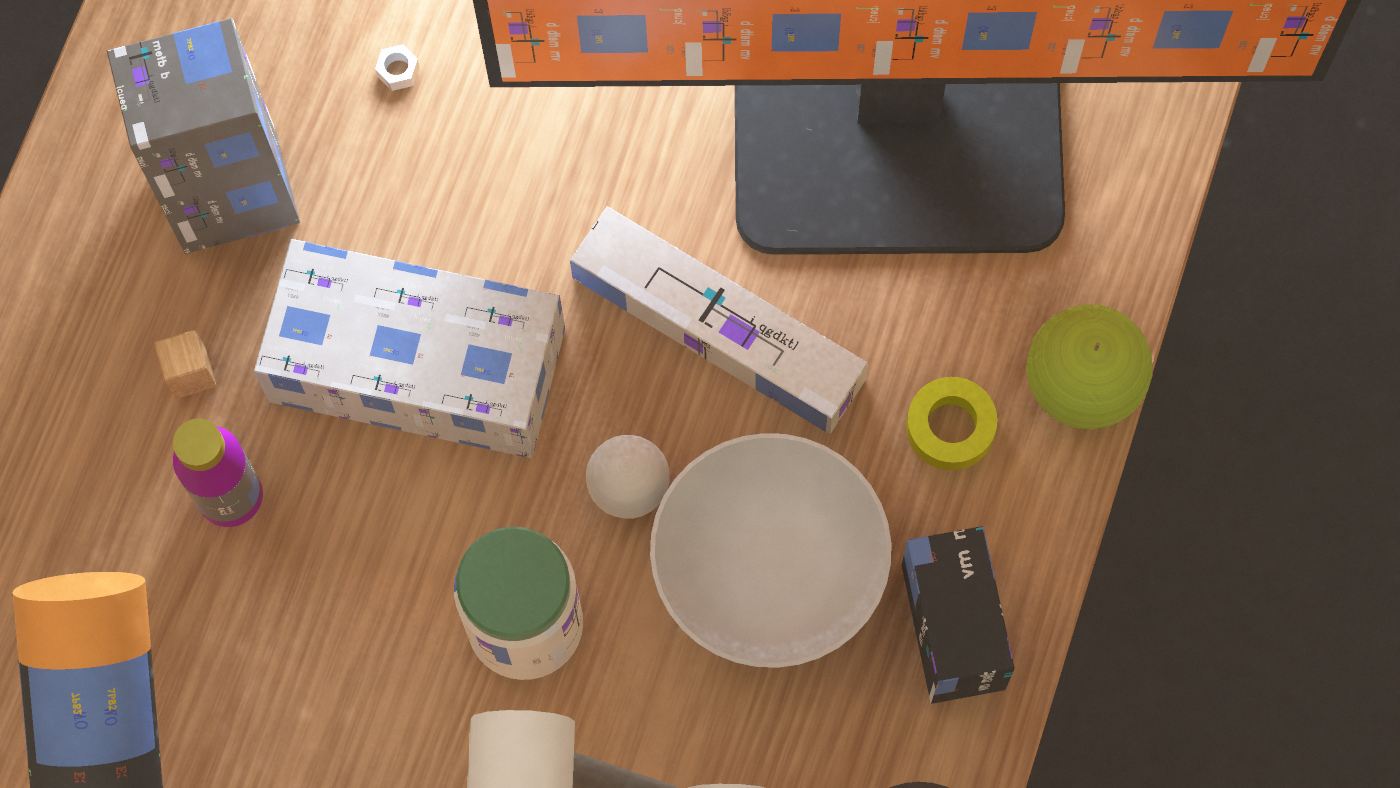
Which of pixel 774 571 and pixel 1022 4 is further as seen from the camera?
pixel 774 571

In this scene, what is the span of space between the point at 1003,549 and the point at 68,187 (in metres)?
0.672

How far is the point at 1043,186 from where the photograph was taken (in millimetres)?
2016

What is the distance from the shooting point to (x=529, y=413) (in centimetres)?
191.3

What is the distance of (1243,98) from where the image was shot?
294.8 cm

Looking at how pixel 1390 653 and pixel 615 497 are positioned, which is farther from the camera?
pixel 1390 653

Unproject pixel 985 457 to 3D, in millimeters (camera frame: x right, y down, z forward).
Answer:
(187, 42, 1972)

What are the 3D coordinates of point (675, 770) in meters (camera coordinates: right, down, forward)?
(-0.016, 0.239, 1.914)

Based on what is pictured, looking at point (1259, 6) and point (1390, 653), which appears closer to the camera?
point (1259, 6)

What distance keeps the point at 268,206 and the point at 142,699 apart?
382 millimetres

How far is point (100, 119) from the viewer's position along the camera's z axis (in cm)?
204.8

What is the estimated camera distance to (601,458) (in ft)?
6.315

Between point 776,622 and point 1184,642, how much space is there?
0.946 m

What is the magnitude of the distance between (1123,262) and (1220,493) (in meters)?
0.865

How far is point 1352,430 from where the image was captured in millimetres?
2848

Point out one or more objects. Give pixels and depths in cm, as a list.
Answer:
- ball [627,476]: 191.6 cm
- bottle [216,473]: 186.9 cm

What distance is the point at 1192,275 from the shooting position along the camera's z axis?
9.498 ft

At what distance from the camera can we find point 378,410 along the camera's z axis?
76.59 inches
